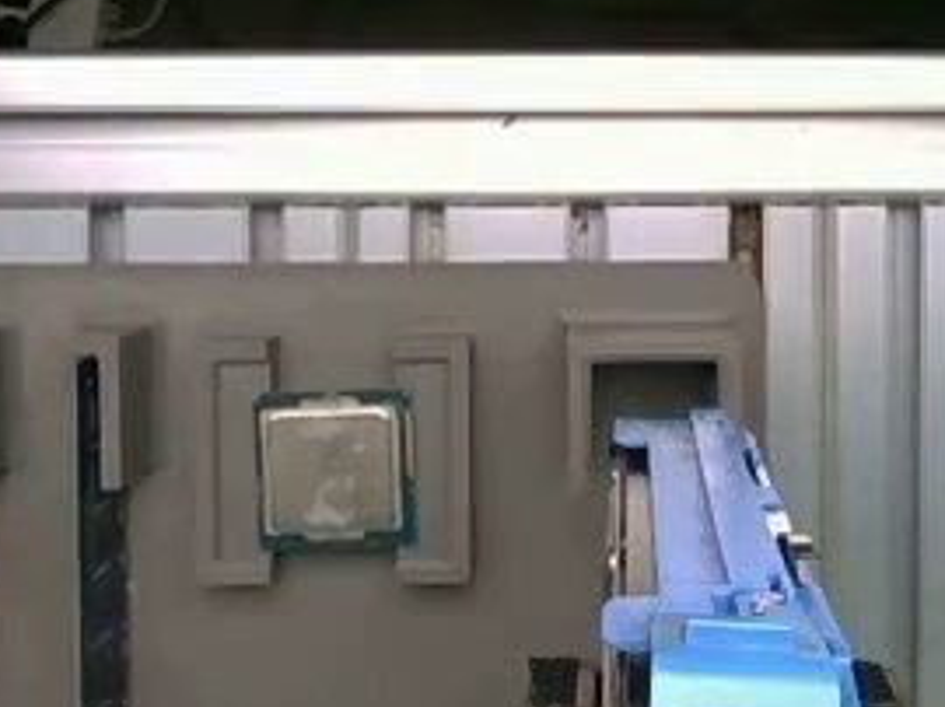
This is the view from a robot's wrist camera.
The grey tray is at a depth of 13.3 inches.
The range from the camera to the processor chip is 12.8 inches.
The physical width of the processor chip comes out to 1.4 inches.
